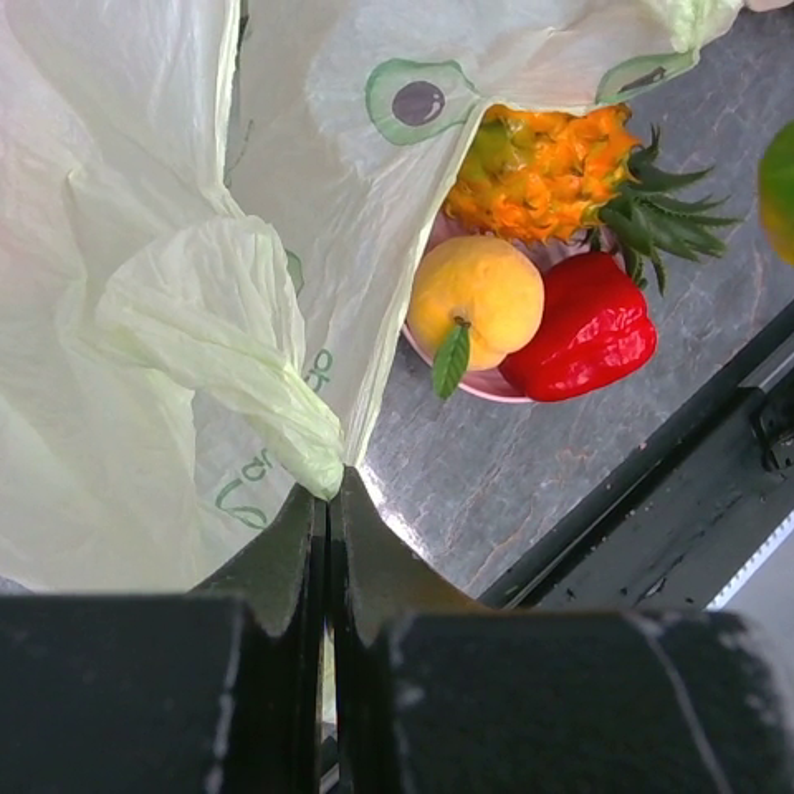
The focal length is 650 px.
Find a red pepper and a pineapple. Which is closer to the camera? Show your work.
Red pepper: at (597, 338), depth: about 38.0 cm
Pineapple: at (543, 177), depth: about 34.0 cm
Compare the depths: 34.0 < 38.0
Answer: pineapple
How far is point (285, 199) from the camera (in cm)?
29.5
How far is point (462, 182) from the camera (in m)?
0.36
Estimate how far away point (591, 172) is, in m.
0.34
